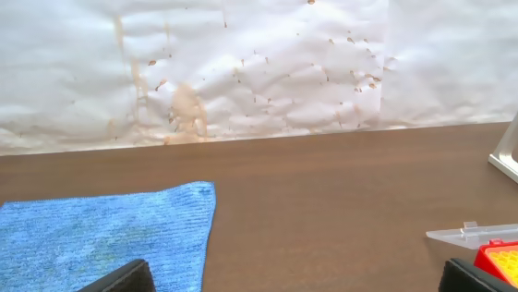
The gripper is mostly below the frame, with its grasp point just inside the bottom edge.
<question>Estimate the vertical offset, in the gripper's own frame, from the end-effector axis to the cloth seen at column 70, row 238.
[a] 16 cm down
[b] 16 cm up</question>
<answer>a</answer>
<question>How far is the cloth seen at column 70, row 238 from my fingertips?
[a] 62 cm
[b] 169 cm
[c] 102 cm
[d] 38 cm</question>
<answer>d</answer>
